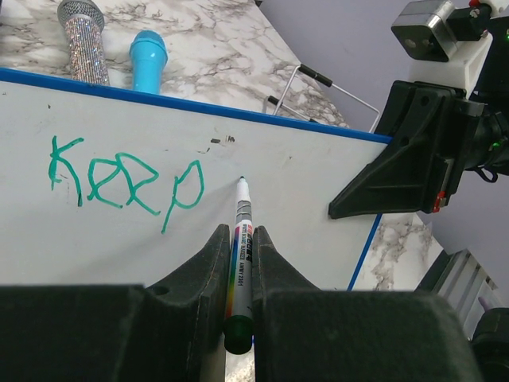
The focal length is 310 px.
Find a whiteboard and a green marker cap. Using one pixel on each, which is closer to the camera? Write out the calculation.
Whiteboard: at (130, 150), depth ≈ 18.1 cm
Green marker cap: at (237, 330), depth ≈ 8.9 cm
Compare the depths: 8.9 < 18.1
Closer to the camera: green marker cap
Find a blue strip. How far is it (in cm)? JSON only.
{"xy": [378, 216], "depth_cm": 29.0}
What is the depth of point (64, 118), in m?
0.162
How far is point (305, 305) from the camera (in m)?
0.034
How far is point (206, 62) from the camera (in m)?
0.522
